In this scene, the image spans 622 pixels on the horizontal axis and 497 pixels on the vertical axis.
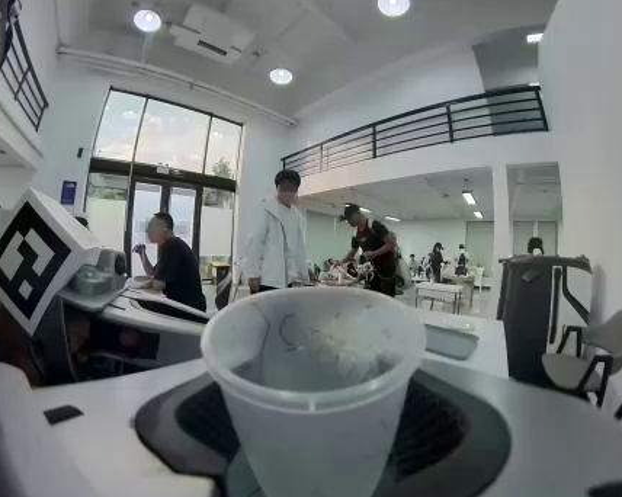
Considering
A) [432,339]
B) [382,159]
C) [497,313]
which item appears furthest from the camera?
[382,159]

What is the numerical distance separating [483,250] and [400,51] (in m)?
5.651

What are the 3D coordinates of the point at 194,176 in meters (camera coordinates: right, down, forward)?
(-2.947, -1.806, 5.025)

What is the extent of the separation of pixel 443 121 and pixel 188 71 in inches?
224.31

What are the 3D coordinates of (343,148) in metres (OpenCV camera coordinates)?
(0.748, -2.311, 4.790)

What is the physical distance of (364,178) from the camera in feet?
13.905

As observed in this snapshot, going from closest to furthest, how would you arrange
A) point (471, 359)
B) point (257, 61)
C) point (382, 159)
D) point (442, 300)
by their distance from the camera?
point (471, 359)
point (442, 300)
point (382, 159)
point (257, 61)

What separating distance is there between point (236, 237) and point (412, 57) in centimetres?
592.8

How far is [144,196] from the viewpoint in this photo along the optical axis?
4.342m

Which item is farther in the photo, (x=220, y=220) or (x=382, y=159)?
(x=220, y=220)

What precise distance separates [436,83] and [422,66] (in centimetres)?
59.8

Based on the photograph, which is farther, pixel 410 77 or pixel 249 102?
pixel 249 102

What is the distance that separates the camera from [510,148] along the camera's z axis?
2266 millimetres

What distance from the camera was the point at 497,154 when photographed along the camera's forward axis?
2.424m

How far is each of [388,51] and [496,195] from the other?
3737 mm

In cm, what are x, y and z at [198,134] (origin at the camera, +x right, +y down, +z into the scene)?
(-294.0, -296.0, 499.7)

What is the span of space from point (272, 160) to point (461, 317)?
6.346m

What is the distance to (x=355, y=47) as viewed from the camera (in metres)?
3.797

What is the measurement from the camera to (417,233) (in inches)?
266.38

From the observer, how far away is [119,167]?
3.842 metres

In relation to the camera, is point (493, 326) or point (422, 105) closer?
point (493, 326)

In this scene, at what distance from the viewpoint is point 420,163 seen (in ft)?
11.053

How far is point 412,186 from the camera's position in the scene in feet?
14.315
